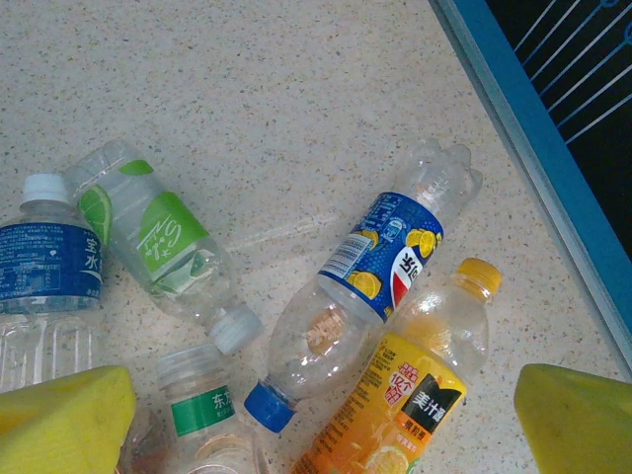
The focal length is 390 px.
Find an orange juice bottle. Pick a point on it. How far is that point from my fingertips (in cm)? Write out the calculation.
Where the fingertips would meet: at (323, 384), depth ≈ 9.3 cm
Orange juice bottle: at (433, 346), depth ≈ 23.3 cm
Forward = object depth − fingertip depth = 23.3 − 9.3 = 14.0 cm
Right of the fingertips ≈ 6.9 cm
Down from the fingertips ≈ 2.9 cm
Straight-line distance = √(forward² + right² + down²) = √(14.0² + 6.9² + 2.9²) = 15.9 cm
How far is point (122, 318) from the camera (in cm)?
28.0
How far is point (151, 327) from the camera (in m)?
0.281
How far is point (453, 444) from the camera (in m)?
0.275
